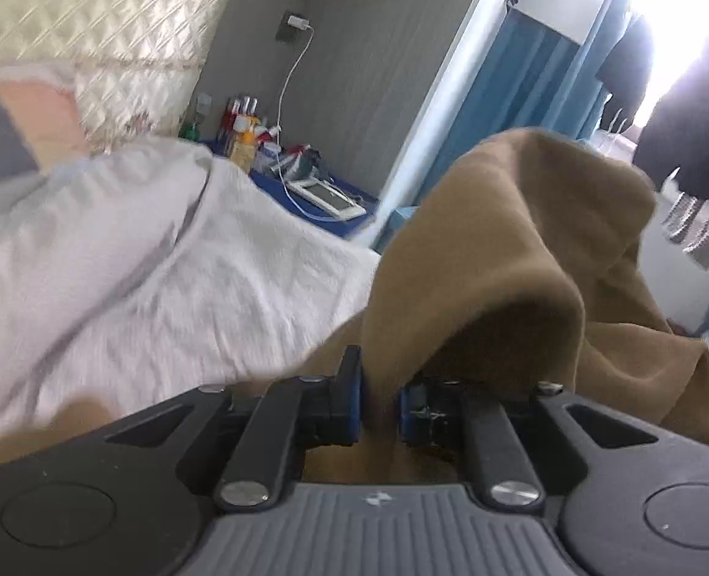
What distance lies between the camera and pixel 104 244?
0.387m

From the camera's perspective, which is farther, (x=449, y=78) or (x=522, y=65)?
(x=522, y=65)

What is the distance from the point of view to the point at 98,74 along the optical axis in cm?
62.4

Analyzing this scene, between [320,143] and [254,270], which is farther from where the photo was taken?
[320,143]

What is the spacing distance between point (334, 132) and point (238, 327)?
2.991 feet

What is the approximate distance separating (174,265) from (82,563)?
0.494 metres

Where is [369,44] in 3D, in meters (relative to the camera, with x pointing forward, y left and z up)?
(1.140, -0.035, 0.665)

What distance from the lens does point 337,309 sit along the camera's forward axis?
597mm

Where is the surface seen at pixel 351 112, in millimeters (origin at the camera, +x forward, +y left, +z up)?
(1233, 13, 492)

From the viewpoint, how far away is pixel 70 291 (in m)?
0.335

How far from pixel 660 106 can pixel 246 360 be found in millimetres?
1228

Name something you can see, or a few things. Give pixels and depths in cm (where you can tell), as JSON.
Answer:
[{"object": "bed", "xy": [149, 282], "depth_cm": 45.4}, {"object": "brown garment", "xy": [509, 239]}]

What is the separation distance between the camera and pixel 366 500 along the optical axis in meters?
0.063

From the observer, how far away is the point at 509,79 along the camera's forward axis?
1754mm

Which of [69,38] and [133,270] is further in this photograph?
[69,38]

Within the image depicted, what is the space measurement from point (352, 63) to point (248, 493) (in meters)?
1.289

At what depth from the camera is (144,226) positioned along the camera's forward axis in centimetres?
44.9

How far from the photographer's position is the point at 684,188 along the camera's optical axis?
1095 millimetres
